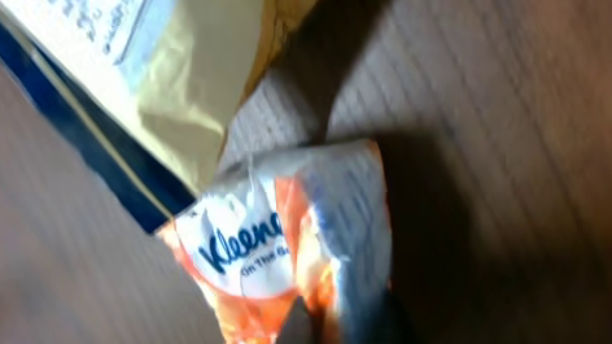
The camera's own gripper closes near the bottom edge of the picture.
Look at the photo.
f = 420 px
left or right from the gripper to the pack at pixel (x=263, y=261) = left
